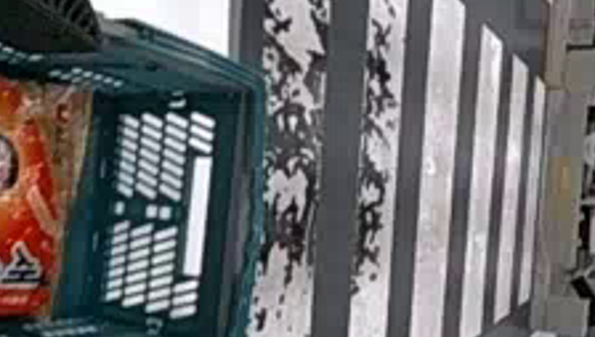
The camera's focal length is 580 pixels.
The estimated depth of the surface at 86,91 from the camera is 443 mm.
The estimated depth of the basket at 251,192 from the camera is 409 mm.
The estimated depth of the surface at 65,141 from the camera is 419 mm.
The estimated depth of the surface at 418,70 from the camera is 3038 mm.
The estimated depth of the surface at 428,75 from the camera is 3160 mm.
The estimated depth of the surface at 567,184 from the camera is 6812 mm.
